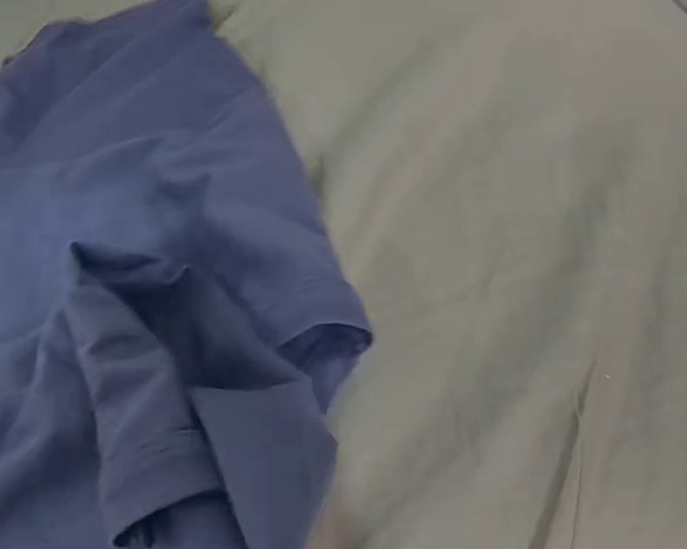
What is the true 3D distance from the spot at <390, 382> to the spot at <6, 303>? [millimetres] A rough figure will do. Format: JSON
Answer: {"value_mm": 175}
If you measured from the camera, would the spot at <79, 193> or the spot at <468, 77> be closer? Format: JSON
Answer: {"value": "spot at <79, 193>"}
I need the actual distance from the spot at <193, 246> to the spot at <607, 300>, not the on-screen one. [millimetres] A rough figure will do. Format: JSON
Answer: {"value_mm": 171}
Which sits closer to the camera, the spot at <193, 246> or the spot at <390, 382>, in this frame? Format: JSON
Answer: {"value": "spot at <390, 382>"}
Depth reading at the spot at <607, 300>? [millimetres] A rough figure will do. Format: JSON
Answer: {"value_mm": 186}
